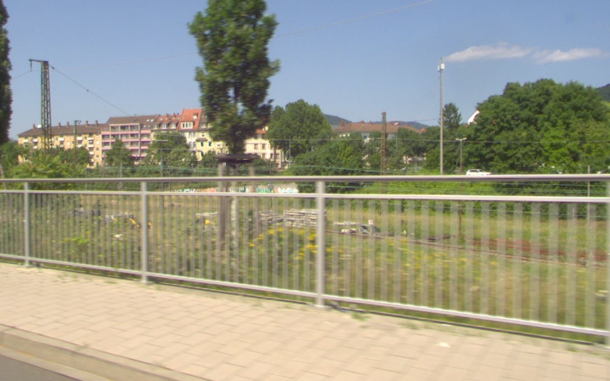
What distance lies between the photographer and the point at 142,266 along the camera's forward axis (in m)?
6.79

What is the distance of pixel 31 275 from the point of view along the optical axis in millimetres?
6945

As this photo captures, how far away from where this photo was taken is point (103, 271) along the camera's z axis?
747cm

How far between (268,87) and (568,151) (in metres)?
78.8

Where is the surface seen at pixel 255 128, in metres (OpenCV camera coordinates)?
(-0.79, -0.94, 8.26)

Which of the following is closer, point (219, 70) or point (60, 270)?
point (60, 270)

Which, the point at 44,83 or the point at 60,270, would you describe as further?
the point at 44,83

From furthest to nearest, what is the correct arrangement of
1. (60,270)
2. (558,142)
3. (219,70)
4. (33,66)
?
(558,142)
(33,66)
(219,70)
(60,270)

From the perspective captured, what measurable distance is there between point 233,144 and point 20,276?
3.63 metres

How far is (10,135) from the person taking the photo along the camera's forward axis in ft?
38.7

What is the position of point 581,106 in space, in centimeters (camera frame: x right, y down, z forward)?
(3856, -1148, 8113)

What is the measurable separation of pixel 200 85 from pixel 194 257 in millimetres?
2929

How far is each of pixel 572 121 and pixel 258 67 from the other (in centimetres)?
8272

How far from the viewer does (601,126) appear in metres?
79.0

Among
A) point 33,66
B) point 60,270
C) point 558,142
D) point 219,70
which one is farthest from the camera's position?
point 558,142

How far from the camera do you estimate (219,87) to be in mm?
8114

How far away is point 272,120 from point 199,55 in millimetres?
1514

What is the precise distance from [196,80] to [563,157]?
256ft

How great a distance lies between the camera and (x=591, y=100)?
3216 inches

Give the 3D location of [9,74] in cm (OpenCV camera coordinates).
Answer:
(-704, -265, 1179)

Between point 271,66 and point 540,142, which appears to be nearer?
point 271,66

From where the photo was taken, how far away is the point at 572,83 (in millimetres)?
83598

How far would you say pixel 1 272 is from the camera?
280 inches
